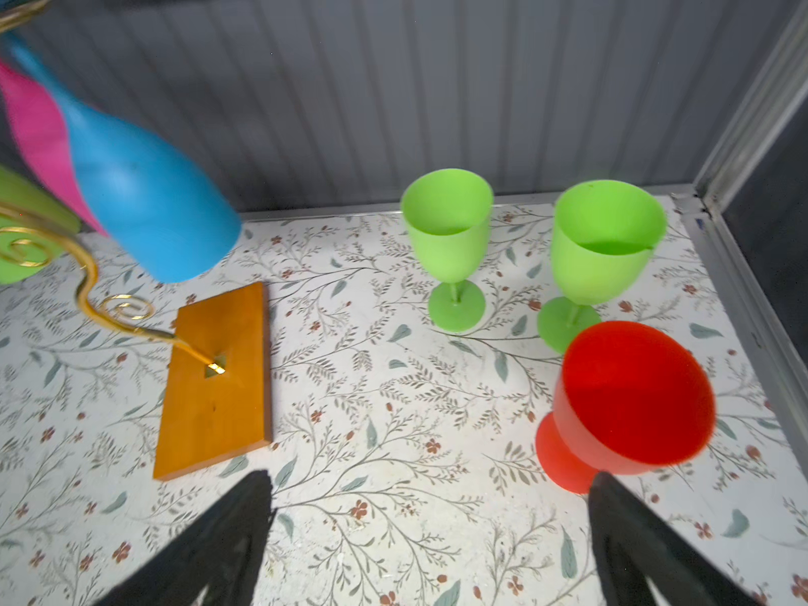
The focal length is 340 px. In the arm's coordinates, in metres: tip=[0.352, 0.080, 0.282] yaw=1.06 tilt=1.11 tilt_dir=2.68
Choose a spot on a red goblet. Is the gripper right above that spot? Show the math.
Red goblet: pixel (635, 393)
Spot straight below the gripper: (467, 547)
Error right in the picture ~ 0.135 m
Error up in the picture ~ 0.084 m
Picture right, in the arm's axes = (cos(yaw), sin(yaw)) = (cos(1.06), sin(1.06)) = (0.489, 0.872)
Picture up, in the arm's axes = (-sin(yaw), cos(yaw)) = (-0.872, 0.489)
Move = error right * picture right + error up * picture up = 0.135 * (0.489, 0.872) + 0.084 * (-0.872, 0.489) = (-0.007, 0.159) m
Target = tip + move = (0.352, 0.080) + (-0.007, 0.159) = (0.345, 0.239) m
Distance to move = sqrt((-0.007)**2 + 0.159**2) = 0.159 m
Lined up (within 0.02 m)? 0.159 >= 0.02, so no
